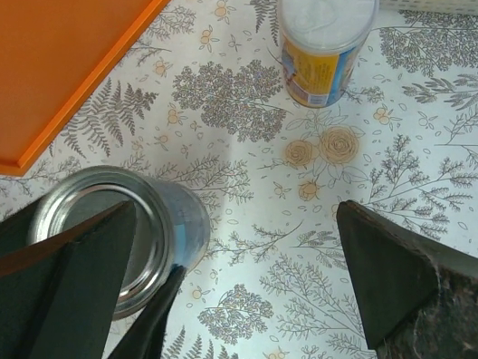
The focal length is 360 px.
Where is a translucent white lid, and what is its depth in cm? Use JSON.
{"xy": [329, 0], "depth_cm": 23.0}
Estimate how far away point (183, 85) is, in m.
0.393
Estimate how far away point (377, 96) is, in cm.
35.7
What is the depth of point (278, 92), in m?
0.375
